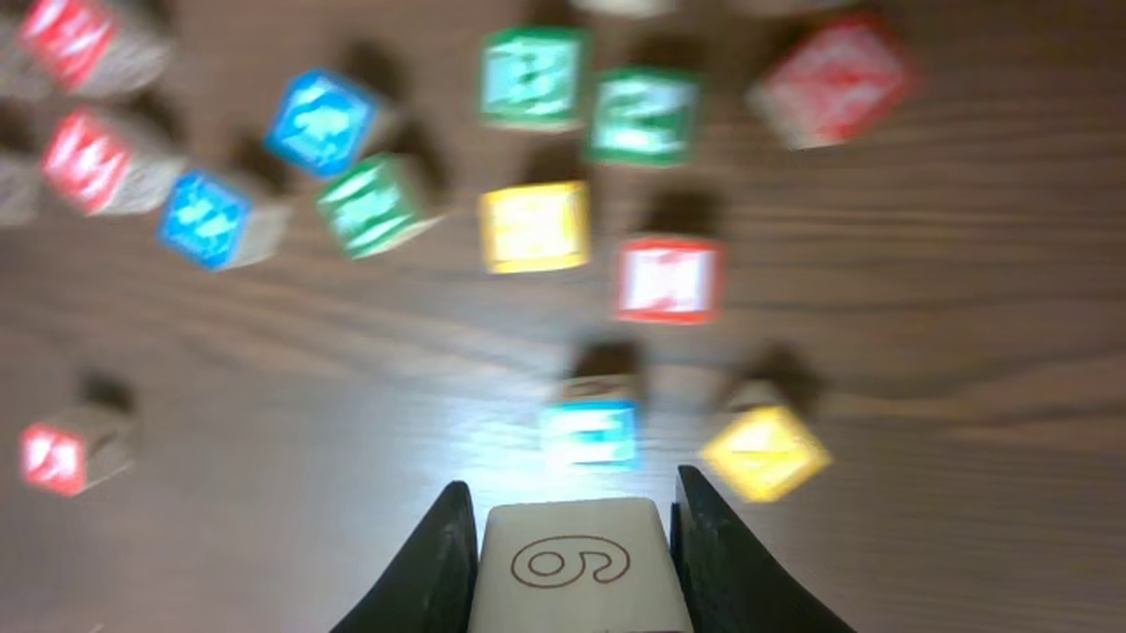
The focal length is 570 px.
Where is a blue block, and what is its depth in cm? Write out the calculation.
Location: (329, 111)
Edges: (301, 165), (345, 79)
Apparent span = √((345 − 301)² + (165 − 79)²) = 97 px
Actual span ≈ 3.6 cm
Depth = focal length × actual span ÷ apparent span = 570 × 3.6 ÷ 97 = 21.2 cm
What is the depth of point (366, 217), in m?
0.218
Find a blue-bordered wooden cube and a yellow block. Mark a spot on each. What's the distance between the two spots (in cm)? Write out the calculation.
Blue-bordered wooden cube: at (224, 220), depth ≈ 22.7 cm
Yellow block: at (764, 454), depth ≈ 21.6 cm
Offset in the image plane ≈ 23.1 cm
Depth offset = 22.7 − 21.6 = 1.1 cm
Straight-line distance = √(offset in the image plane² + depth offset²) = √(23.1² + 1.1²) = 23.1 cm
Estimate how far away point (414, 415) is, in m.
0.269
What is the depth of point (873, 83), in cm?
18.2
